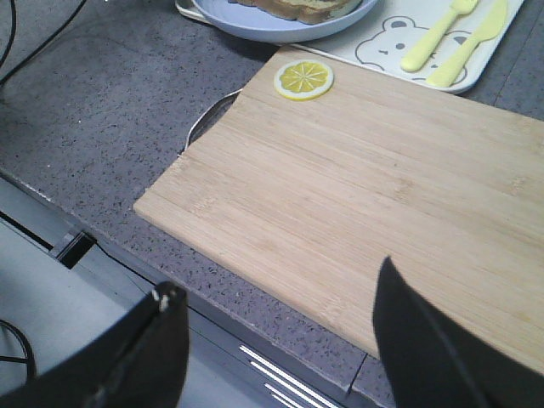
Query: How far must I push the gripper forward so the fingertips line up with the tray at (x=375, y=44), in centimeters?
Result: ~38.6 centimeters
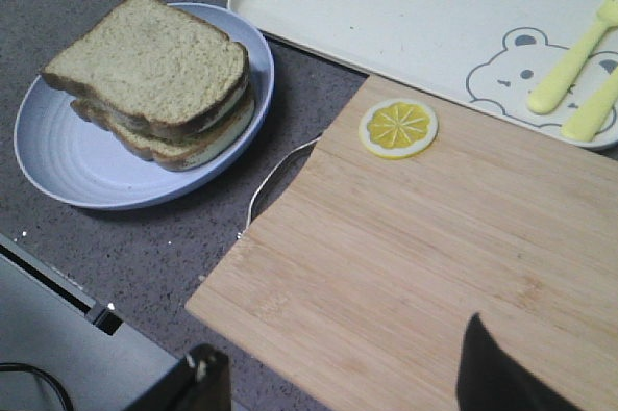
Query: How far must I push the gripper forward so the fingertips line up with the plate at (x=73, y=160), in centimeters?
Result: ~34.0 centimeters
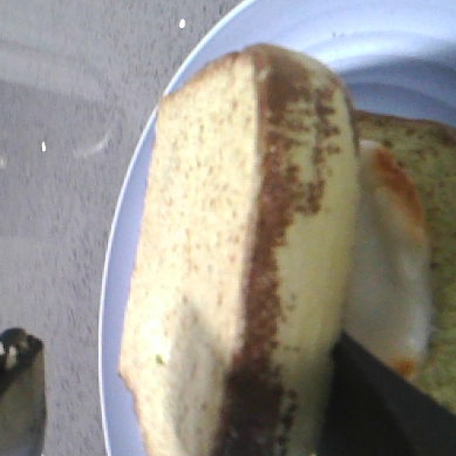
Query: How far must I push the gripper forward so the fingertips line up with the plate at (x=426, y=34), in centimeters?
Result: ~7.3 centimeters
